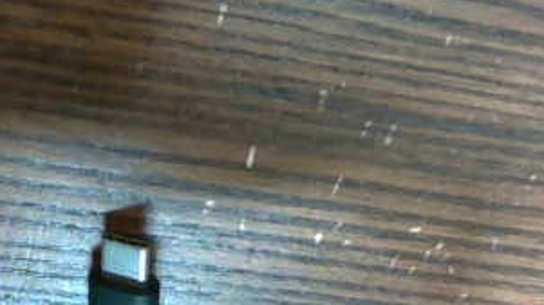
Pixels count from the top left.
depth order the point at (165, 302) vs the point at (0, 24) - farther - the point at (165, 302)
measured depth of the point at (123, 112) - 87 mm
viewer distance to the point at (432, 147) - 101 mm
camera depth of the point at (514, 152) - 105 mm
the point at (49, 174) camera distance - 88 mm
distance camera to the point at (351, 2) - 89 mm
estimated 3D distance, the point at (123, 112) to the point at (49, 174) - 15 mm
